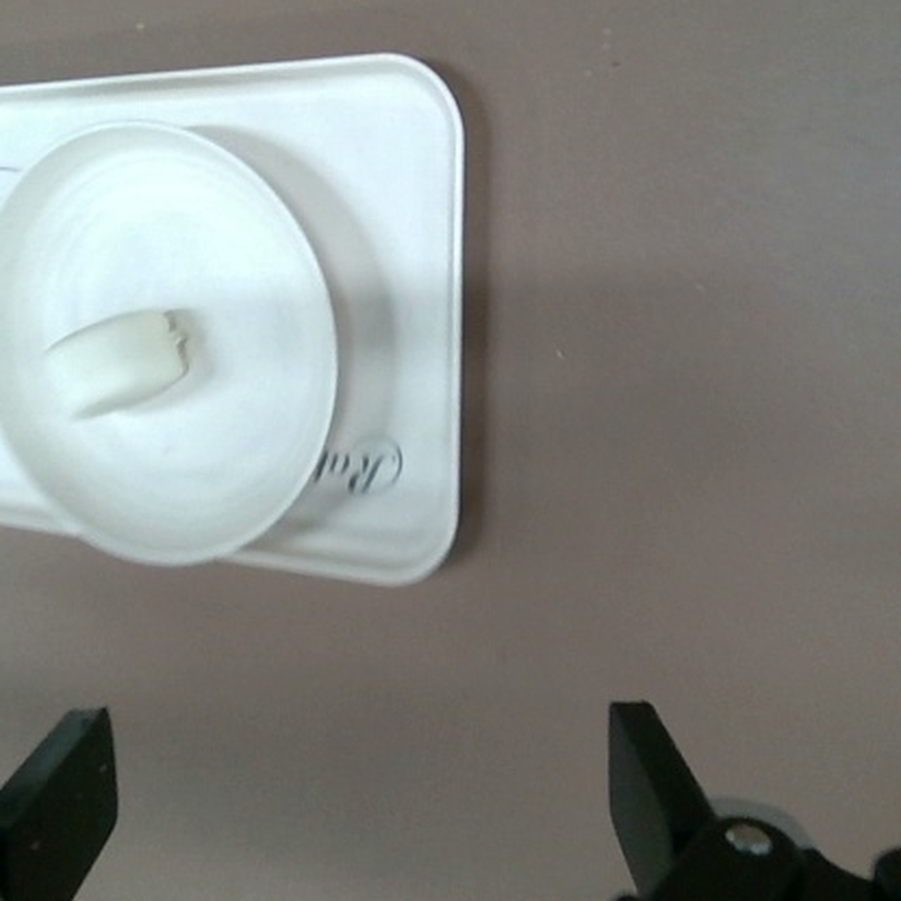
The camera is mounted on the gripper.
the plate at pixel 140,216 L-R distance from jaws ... 11.8 centimeters to the left.
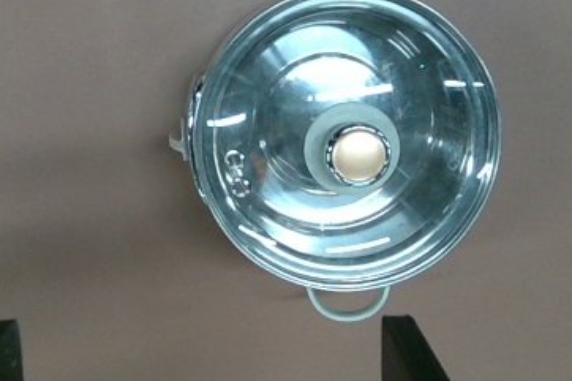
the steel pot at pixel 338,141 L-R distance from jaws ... 8.0 centimeters to the right.
